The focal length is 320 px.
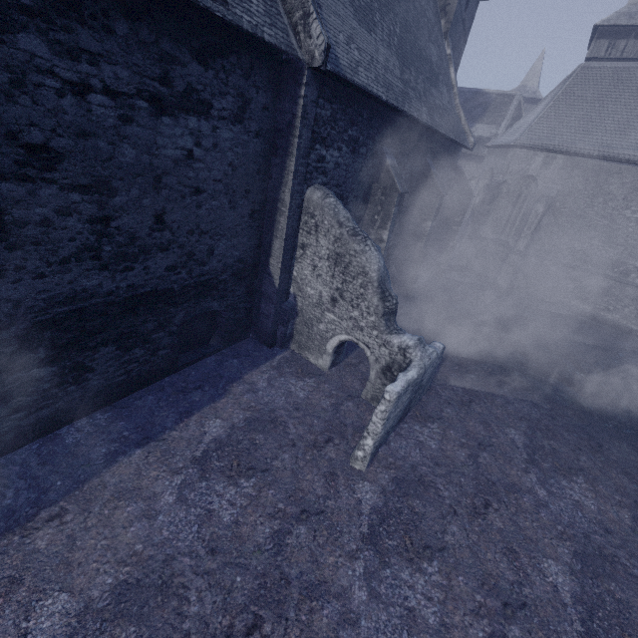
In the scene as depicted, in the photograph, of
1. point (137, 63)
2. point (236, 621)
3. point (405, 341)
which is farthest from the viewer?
point (405, 341)

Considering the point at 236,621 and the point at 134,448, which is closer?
the point at 236,621

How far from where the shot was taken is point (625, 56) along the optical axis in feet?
64.6

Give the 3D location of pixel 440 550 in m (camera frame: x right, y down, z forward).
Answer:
(2.04, 3.90, 5.37)

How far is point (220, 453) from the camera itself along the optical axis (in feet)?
20.4

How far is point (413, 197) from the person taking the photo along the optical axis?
45.8 feet

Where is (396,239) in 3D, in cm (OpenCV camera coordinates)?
(348, -357, 1438)

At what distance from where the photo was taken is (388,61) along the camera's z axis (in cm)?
939

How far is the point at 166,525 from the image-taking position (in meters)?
4.95

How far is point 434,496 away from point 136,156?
8122 millimetres

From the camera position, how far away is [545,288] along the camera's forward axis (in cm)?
1853

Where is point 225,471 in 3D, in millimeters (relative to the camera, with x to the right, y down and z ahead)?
(-1730, 2822, 5922)

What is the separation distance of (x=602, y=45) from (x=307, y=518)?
3107cm

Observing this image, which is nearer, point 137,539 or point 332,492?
point 137,539

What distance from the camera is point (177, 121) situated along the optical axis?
5.48 meters

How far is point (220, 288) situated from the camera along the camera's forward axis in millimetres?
8008

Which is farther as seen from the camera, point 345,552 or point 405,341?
point 405,341

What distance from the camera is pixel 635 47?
1938 cm

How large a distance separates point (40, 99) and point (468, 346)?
12.8 m

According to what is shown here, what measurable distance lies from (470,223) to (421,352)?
51.7ft

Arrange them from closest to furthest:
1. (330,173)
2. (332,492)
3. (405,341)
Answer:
(332,492) < (405,341) < (330,173)

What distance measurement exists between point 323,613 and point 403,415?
14.0ft

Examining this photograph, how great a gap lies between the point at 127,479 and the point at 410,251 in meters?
13.3
